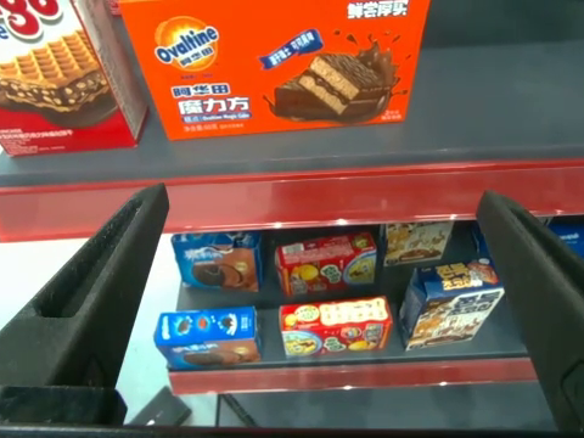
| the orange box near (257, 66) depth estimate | 23.7 centimeters |
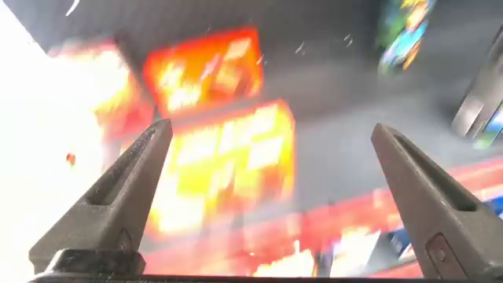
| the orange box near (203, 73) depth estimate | 40.5 centimeters |
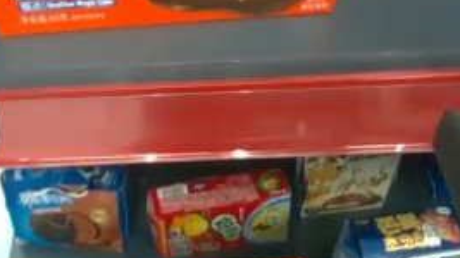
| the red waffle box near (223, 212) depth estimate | 57.9 centimeters |
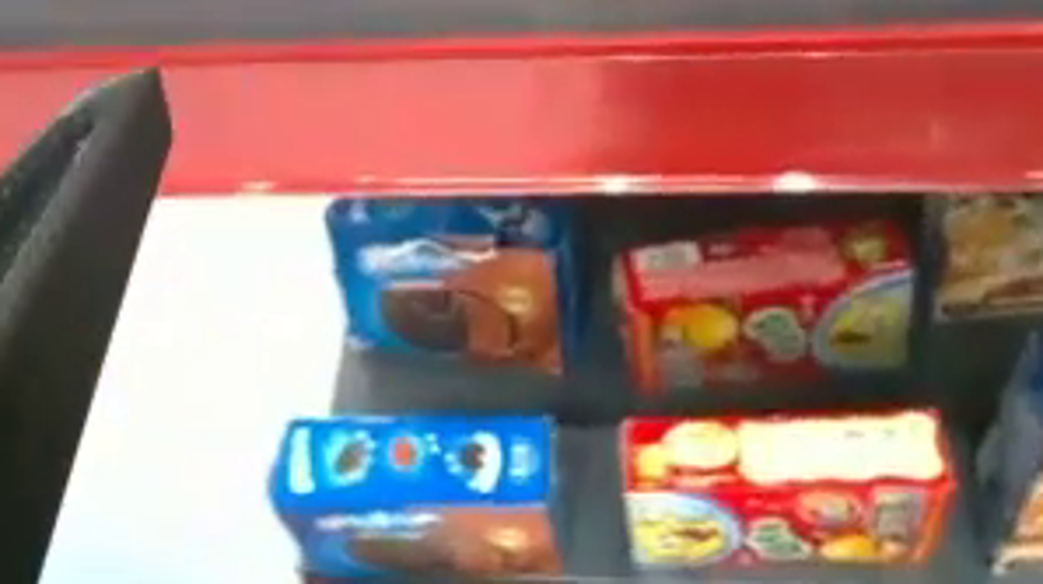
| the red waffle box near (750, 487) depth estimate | 52.9 centimeters |
